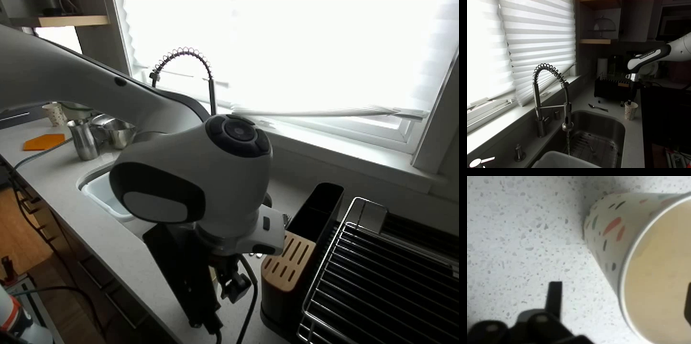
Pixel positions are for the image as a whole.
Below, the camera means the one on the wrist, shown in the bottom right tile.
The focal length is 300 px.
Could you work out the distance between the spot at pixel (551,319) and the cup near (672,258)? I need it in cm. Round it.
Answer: 14 cm.
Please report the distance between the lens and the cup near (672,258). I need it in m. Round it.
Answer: 0.23 m.
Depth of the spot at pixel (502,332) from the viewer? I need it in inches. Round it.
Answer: 4 in.
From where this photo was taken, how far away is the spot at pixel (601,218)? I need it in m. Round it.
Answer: 0.20 m.
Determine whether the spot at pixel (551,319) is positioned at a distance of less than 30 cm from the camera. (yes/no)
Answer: Yes.
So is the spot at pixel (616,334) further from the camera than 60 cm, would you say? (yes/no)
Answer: No.
